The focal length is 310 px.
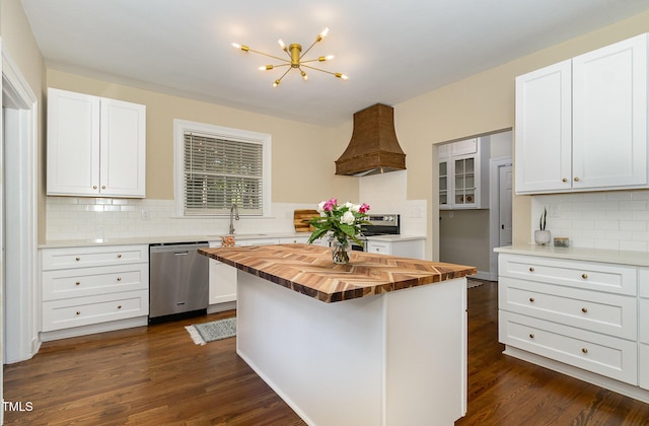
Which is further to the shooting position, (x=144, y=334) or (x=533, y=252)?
(x=144, y=334)

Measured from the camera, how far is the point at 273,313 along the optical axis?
217 cm

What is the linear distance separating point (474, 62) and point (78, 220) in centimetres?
448

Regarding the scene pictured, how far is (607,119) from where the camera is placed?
2268 mm

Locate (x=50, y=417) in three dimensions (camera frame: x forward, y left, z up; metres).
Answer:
(1.84, 1.61, -1.20)

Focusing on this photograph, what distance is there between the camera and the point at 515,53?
3004 mm

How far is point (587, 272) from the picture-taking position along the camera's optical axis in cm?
219

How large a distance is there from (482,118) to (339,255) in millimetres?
2657

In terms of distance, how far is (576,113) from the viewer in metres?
2.41

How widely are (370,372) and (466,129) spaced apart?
10.2 feet

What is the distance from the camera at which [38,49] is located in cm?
286

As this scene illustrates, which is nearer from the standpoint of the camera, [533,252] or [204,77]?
[533,252]

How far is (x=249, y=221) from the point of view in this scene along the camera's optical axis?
460cm

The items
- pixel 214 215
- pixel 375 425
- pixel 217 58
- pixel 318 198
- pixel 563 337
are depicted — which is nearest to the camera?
pixel 375 425

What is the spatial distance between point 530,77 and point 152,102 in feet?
13.2

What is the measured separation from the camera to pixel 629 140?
2180 millimetres

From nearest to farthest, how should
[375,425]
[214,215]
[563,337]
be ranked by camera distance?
[375,425]
[563,337]
[214,215]

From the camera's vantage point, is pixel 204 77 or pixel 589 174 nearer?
pixel 589 174

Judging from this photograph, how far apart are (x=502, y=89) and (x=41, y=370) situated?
4765 mm

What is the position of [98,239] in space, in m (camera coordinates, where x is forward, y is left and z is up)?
(3.32, 2.38, -0.28)

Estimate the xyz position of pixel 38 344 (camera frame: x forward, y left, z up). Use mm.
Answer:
(2768, 2524, -1157)

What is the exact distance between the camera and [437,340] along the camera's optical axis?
160cm

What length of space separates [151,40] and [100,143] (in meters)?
1.23
